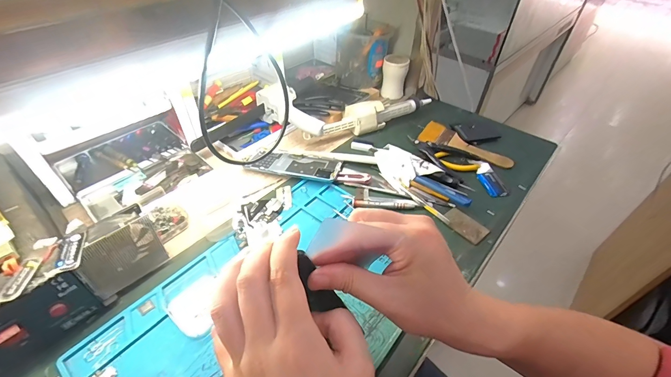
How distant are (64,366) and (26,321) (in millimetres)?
59

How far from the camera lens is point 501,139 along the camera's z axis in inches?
24.43

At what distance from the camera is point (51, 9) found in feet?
0.749

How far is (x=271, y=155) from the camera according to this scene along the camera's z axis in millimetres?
569

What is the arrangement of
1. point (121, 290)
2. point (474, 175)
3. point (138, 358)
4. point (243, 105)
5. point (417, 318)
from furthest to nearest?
point (243, 105) → point (474, 175) → point (121, 290) → point (138, 358) → point (417, 318)

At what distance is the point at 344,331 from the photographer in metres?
0.219

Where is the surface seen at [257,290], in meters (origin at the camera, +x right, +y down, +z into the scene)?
(-0.049, 0.064, 0.202)

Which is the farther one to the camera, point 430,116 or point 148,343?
point 430,116

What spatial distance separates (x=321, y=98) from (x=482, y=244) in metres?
0.419

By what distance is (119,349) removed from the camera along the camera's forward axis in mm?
335

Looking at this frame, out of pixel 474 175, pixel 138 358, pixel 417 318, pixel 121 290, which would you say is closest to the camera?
pixel 417 318

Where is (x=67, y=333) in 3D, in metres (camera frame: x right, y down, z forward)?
(-0.281, 0.152, 0.339)

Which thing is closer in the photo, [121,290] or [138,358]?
[138,358]

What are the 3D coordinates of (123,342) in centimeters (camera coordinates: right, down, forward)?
(-22.3, 16.2, 34.0)

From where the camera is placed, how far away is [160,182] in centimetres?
51.4

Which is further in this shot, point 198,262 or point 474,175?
point 474,175

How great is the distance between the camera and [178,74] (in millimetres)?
514

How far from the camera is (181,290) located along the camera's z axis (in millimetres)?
376

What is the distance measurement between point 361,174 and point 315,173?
0.076 metres

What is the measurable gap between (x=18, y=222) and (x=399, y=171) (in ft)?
1.578

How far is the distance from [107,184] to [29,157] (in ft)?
0.361

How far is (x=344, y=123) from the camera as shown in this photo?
0.605 metres

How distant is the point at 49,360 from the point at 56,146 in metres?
0.273
